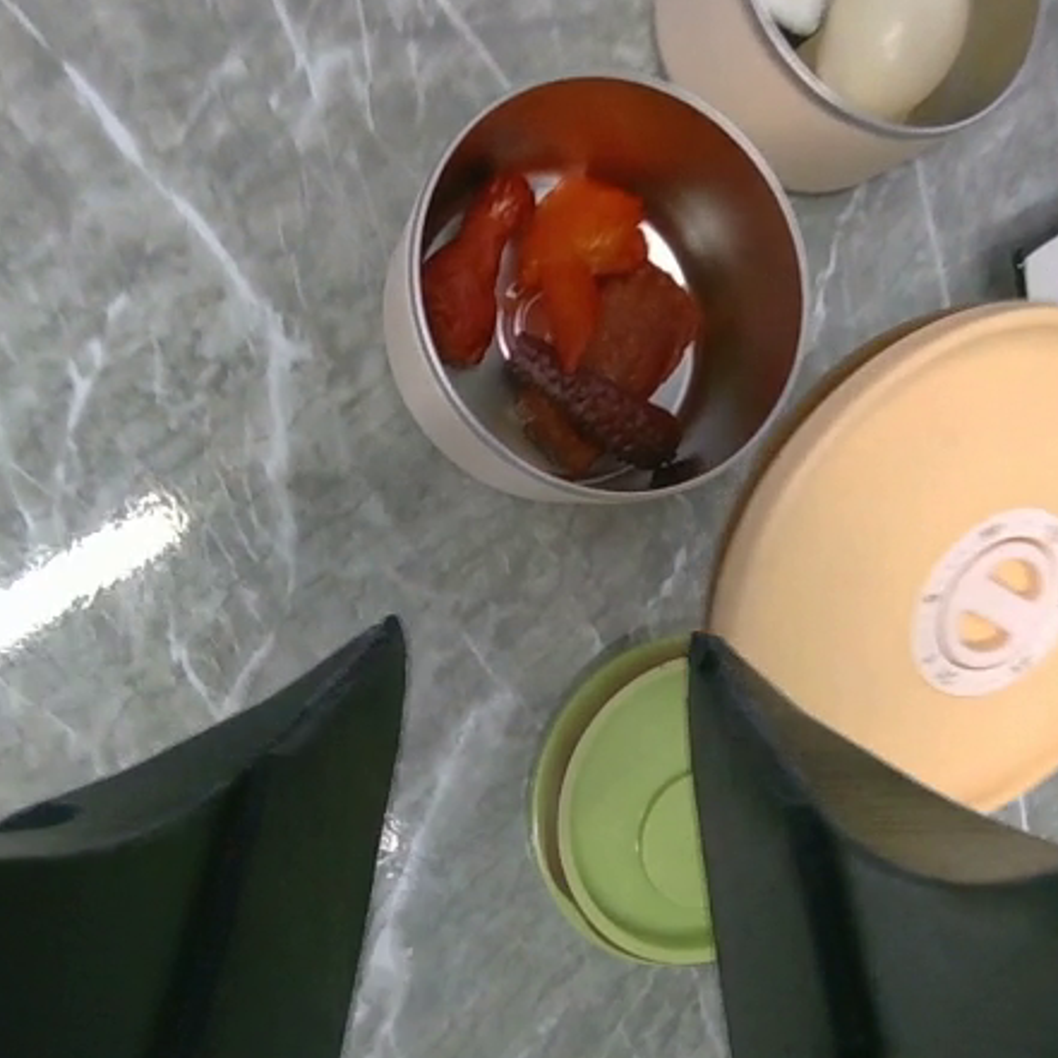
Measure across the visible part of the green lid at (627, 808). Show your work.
Actual span ≈ 8.9 cm
Edge pixels: (616, 695), (642, 958)
Span in the image = √((642 − 616)² + (958 − 695)²) = 264 px
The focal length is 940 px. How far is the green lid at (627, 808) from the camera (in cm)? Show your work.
Depth = focal length × actual span ÷ span in the image = 940 × 8.9 ÷ 264 = 31.7 cm
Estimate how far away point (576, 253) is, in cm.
28.8
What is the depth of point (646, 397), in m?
0.304
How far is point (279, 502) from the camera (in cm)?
28.5
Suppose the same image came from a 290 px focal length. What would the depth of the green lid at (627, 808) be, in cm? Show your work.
Depth = focal length × actual span ÷ span in the image = 290 × 8.9 ÷ 264 = 9.8 cm
